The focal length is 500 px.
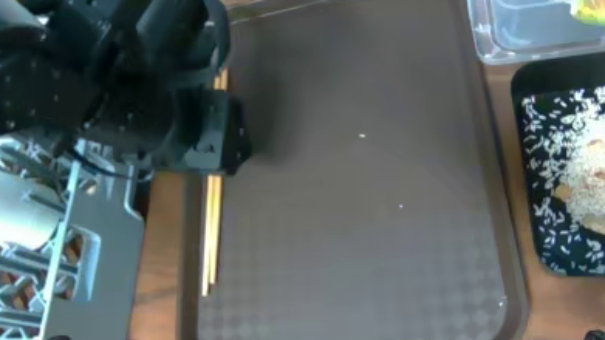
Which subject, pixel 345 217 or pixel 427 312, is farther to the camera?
pixel 345 217

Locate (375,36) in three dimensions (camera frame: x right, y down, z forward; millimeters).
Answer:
(77, -140, 530)

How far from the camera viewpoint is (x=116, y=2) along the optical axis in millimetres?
293

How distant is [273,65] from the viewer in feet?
1.824

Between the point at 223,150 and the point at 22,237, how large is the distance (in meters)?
0.239

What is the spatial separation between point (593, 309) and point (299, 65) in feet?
1.180

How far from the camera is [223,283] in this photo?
471 millimetres

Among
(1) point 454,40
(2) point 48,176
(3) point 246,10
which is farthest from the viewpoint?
(3) point 246,10

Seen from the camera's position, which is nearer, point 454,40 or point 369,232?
point 369,232

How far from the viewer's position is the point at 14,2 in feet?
0.915

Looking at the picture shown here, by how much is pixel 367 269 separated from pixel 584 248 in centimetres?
17.6

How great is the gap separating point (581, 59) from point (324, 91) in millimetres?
239

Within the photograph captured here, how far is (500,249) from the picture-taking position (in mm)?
407

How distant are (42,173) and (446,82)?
430 millimetres

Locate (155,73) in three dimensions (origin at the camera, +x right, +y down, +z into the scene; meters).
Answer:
(-0.095, -0.062, 0.330)

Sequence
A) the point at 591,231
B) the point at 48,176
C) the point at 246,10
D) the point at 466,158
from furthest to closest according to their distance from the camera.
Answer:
the point at 246,10 > the point at 48,176 > the point at 466,158 > the point at 591,231

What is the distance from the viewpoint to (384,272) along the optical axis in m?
0.430

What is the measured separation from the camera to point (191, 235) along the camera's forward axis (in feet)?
1.641

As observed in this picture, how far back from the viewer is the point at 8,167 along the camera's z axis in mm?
536

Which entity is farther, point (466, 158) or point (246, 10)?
point (246, 10)

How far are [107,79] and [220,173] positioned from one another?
0.435ft

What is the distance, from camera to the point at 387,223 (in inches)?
17.58

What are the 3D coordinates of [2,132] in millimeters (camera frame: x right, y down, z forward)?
(-157, -20, 267)
